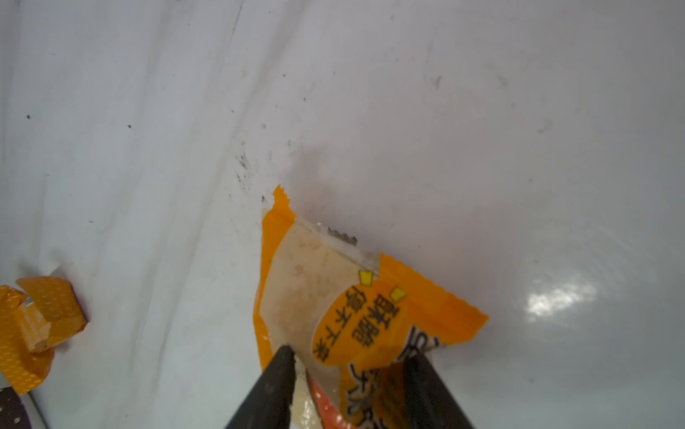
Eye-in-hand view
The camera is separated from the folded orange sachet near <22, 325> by 7 inches.
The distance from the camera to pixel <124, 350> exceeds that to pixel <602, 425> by 4 inches.
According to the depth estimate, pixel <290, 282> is 4 inches from the camera.
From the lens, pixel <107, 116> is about 6 inches away.
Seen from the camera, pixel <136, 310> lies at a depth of 7 inches.
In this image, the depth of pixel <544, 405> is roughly 4 inches.
